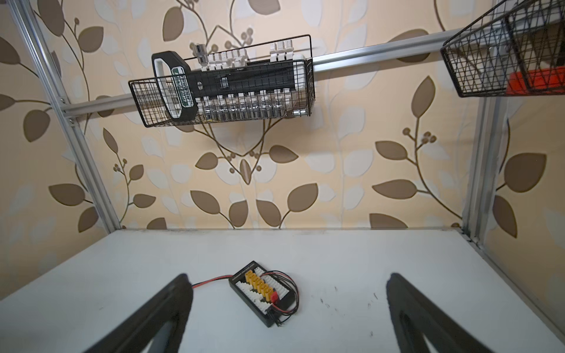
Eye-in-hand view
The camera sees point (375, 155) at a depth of 0.520 meters.
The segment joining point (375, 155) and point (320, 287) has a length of 0.328 meters.
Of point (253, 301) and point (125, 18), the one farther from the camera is point (125, 18).
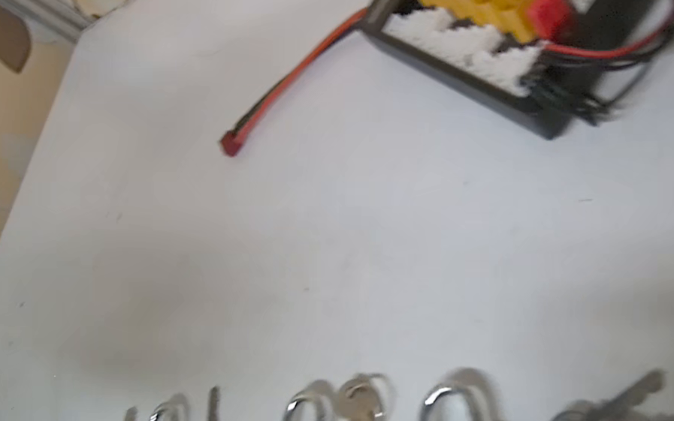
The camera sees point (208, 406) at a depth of 0.276 meters.
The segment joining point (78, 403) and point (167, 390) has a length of 0.114 meters.
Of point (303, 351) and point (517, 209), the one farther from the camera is point (303, 351).
